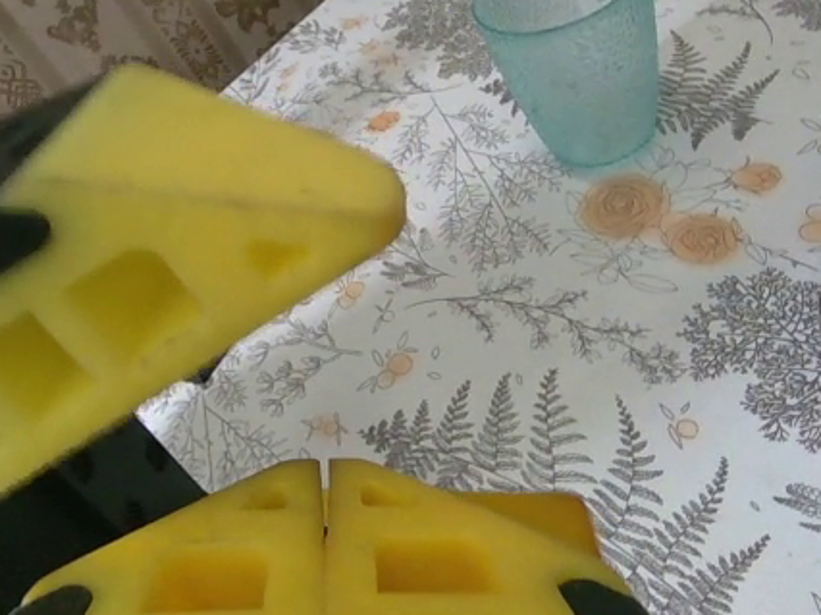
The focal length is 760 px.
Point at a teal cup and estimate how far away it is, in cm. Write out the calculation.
Location: (571, 43)
Opposite edges: (491, 58), (656, 40)
Size in pixels = sqrt((656 - 491)**2 + (58 - 40)**2) = 166 px
True size ~ 7.1 cm
Depth = focal length * true size / size in pixels = 760 * 7.1 / 166 = 32.5 cm
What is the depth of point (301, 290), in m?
0.075
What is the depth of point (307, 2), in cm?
73.1
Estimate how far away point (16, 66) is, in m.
0.602
